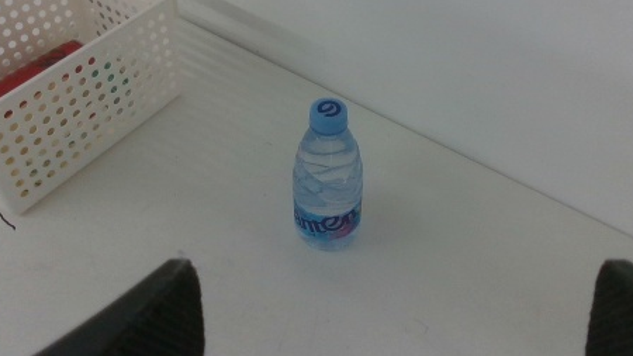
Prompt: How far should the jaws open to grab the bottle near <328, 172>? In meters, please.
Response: ~0.061 m

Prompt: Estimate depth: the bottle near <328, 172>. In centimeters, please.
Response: ~54.3 cm

